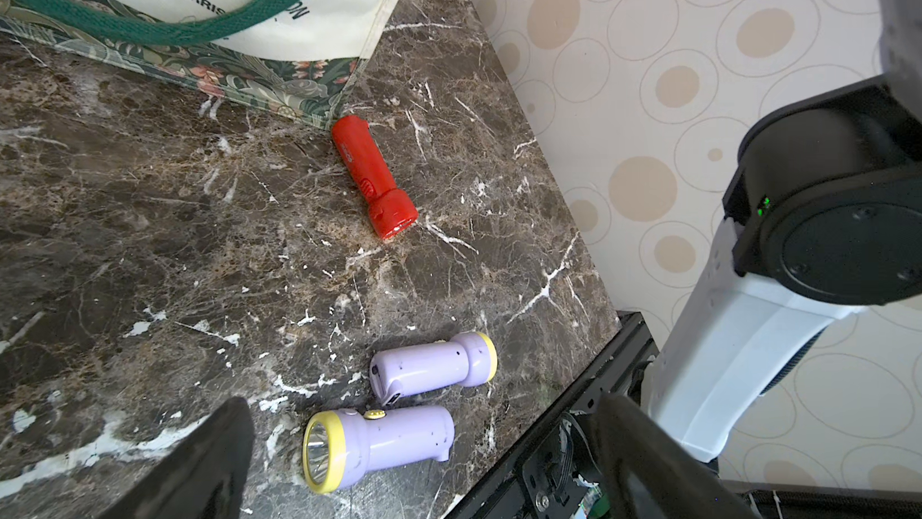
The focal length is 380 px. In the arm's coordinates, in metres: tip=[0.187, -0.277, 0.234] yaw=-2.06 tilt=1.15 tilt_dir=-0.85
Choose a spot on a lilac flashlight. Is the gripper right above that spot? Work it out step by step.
Lilac flashlight: pixel (414, 369)
Going straight down, the gripper lands at: (211, 440)
Error right in the image: about 0.136 m
Error up in the image: about 0.049 m
Image right, in the arm's axes = (cos(yaw), sin(yaw)) = (cos(-2.06), sin(-2.06)) = (-0.470, -0.883)
Image up, in the arm's axes = (-sin(yaw), cos(yaw)) = (0.883, -0.470)
Move = error right * image right + error up * image up = 0.136 * (-0.470, -0.883) + 0.049 * (0.883, -0.470) = (-0.021, -0.143) m
Target = tip + move = (0.187, -0.277) + (-0.021, -0.143) = (0.166, -0.420) m
Distance to move = sqrt((-0.021)^2 + (-0.143)^2) = 0.145 m
Lined up (within 0.02 m)? 0.145 >= 0.02, so no
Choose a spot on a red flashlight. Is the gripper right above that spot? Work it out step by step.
Red flashlight: pixel (391, 211)
Going straight down, the gripper lands at: (211, 440)
Error right in the image: about 0.104 m
Error up in the image: about 0.177 m
Image right, in the arm's axes = (cos(yaw), sin(yaw)) = (cos(-2.06), sin(-2.06)) = (-0.470, -0.883)
Image up, in the arm's axes = (-sin(yaw), cos(yaw)) = (0.883, -0.470)
Move = error right * image right + error up * image up = 0.104 * (-0.470, -0.883) + 0.177 * (0.883, -0.470) = (0.107, -0.175) m
Target = tip + move = (0.187, -0.277) + (0.107, -0.175) = (0.294, -0.452) m
Distance to move = sqrt(0.107^2 + (-0.175)^2) = 0.205 m
Lined up (within 0.02 m)? 0.205 >= 0.02, so no
